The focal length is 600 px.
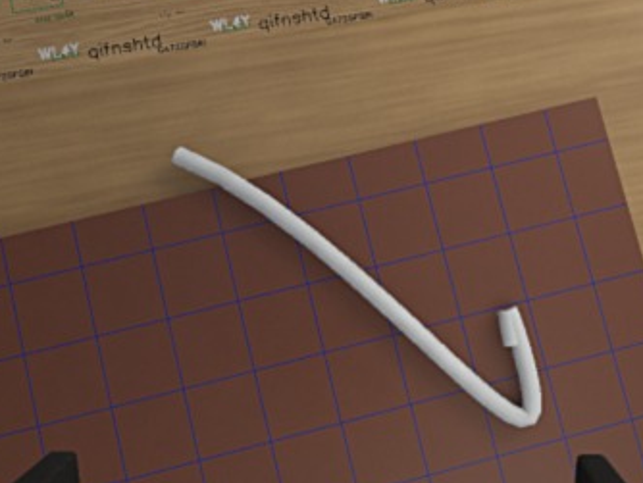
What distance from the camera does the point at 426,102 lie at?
0.649 ft

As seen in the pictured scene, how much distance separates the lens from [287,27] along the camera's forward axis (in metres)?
0.835

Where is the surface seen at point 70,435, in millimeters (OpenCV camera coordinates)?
(-76, 59, 191)

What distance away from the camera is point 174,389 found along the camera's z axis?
190 millimetres

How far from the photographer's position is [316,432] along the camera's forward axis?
185 millimetres

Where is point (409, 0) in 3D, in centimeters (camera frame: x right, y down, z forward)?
(12.3, -33.4, 82.8)

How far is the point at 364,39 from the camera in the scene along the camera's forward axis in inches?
7.95

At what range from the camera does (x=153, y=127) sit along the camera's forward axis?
0.203 m

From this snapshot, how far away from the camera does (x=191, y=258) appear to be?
194 millimetres

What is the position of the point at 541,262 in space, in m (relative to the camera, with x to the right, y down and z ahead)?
(0.071, 0.007, 0.187)

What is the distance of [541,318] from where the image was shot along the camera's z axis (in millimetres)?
185

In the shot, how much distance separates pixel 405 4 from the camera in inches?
32.60
